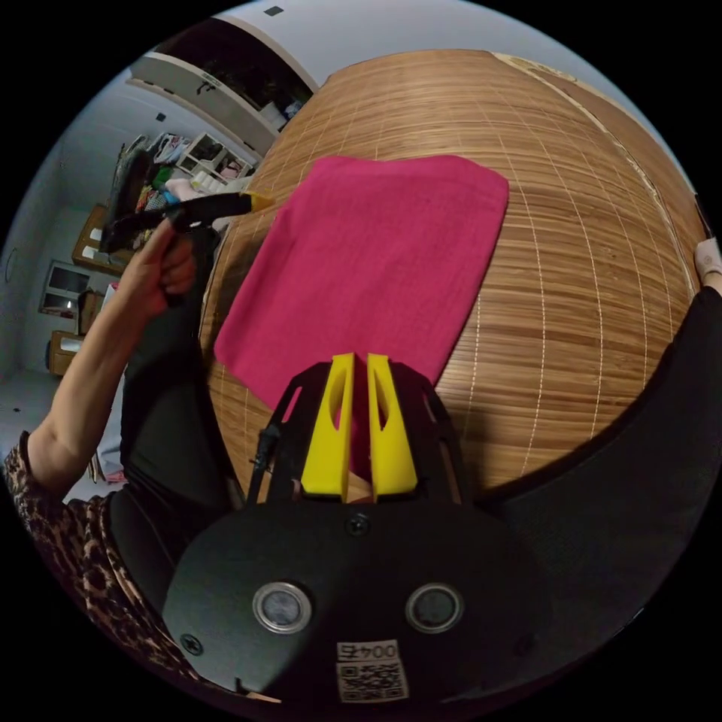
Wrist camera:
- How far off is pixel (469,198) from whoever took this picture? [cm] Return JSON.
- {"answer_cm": 17}
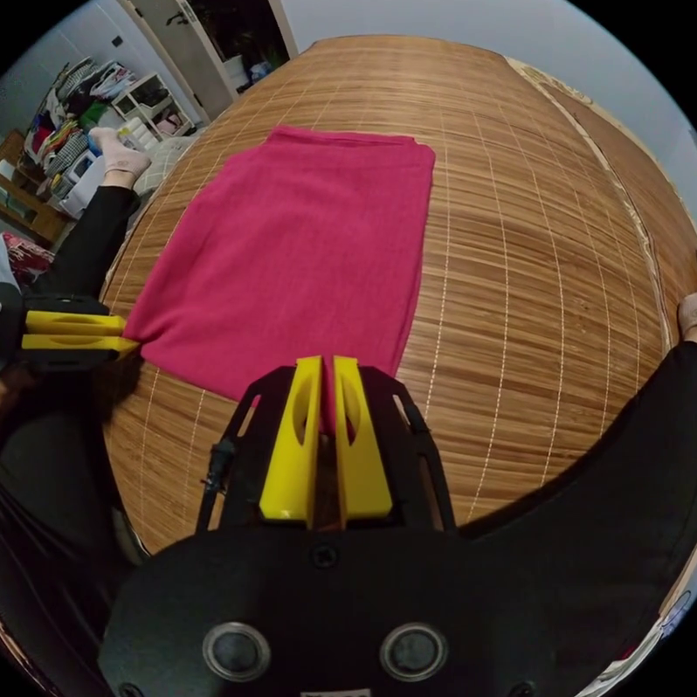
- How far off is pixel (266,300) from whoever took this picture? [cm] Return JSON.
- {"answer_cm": 23}
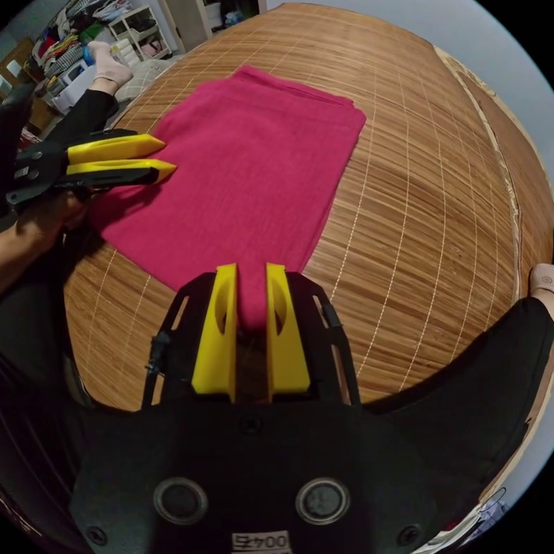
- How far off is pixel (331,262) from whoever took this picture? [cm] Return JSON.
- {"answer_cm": 23}
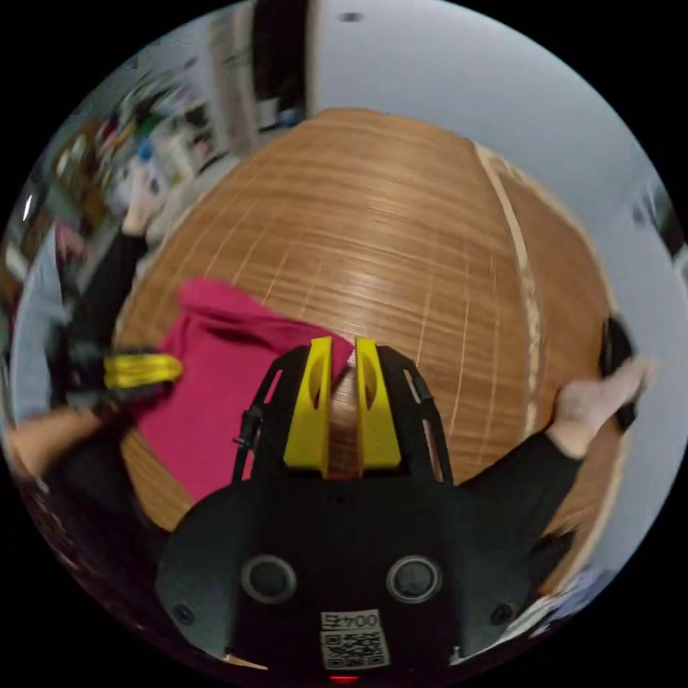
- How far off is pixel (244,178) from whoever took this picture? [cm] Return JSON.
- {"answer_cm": 33}
